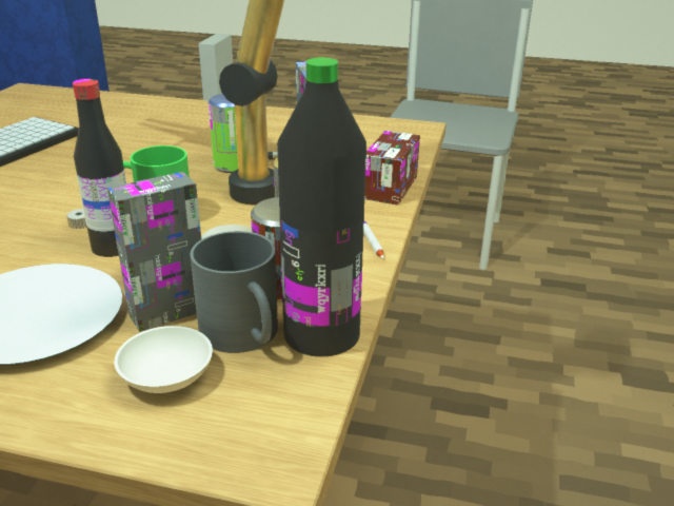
| the mug at pixel <235, 291> vs the marker at pixel <373, 240> closest | the mug |
| the gear at pixel <76, 218> range from camera | 100 cm |
| the bottle at pixel <96, 167> distance from viewpoint | 87 cm |
| the point at <472, 406> vs the point at <437, 86> nearer | the point at <472, 406> |
